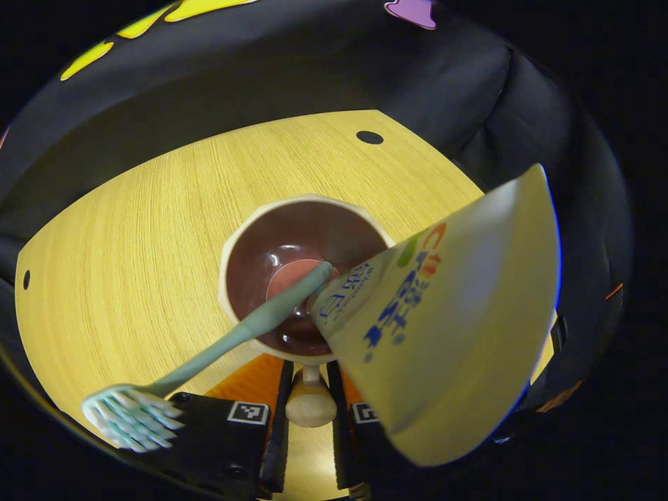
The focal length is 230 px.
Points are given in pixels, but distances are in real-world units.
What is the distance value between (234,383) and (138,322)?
22.7 centimetres

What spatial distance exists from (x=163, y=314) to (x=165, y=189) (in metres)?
0.196

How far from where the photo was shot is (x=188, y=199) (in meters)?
0.239

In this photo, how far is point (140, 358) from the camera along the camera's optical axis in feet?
0.538

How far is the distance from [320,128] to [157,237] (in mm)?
305

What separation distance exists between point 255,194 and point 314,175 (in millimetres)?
83

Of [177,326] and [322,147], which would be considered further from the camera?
[322,147]

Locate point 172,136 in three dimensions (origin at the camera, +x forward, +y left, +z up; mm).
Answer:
(238, 249, 211)

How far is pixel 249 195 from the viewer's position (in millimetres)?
255

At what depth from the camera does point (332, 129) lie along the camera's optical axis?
31.5 centimetres

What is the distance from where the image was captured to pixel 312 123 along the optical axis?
313 mm

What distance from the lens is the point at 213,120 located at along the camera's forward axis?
0.798 ft

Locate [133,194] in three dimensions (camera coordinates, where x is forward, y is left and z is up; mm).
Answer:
(225, 301, 102)

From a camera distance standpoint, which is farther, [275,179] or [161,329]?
[275,179]

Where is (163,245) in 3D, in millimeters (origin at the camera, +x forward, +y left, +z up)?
(218, 210, 9)

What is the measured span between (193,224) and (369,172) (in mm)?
251

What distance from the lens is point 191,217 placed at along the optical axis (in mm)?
234

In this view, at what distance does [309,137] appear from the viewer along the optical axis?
0.986 feet

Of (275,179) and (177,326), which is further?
(275,179)

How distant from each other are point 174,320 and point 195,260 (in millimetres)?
86

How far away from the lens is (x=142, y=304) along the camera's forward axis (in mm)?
192
